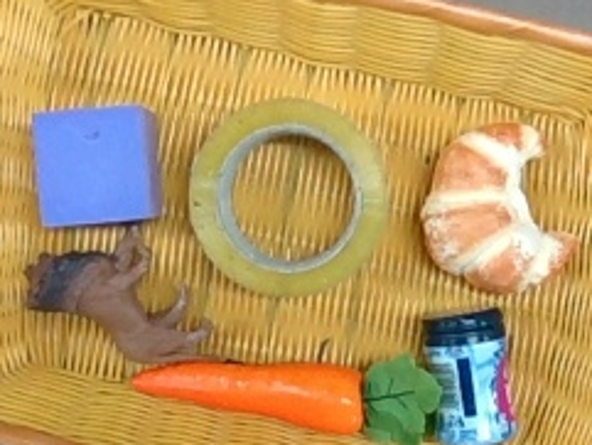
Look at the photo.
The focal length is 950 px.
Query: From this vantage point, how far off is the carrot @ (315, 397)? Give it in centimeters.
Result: about 56 centimeters
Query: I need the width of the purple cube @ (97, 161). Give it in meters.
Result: about 0.06 meters
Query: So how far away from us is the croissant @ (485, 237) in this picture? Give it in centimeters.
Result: about 54 centimeters
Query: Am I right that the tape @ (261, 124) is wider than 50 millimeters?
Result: yes
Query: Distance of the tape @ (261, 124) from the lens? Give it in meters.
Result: about 0.53 meters
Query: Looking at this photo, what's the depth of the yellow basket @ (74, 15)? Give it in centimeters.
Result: about 56 centimeters
